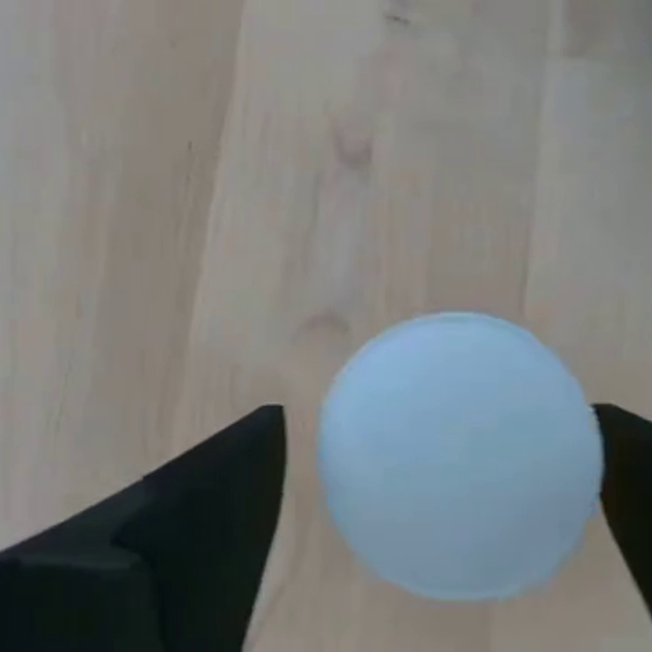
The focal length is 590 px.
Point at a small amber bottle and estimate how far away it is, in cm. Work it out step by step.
Location: (462, 451)
Endpoints: (460, 312), (460, 600)
Size in the image = 600 - 312 = 288 px
Actual size ≈ 4.3 cm
Distance from the camera = focal length * actual size / size in the image = 590 * 4.3 / 288 = 8.8 cm
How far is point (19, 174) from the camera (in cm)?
18.2
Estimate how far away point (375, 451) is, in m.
0.090
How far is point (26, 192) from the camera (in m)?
0.181
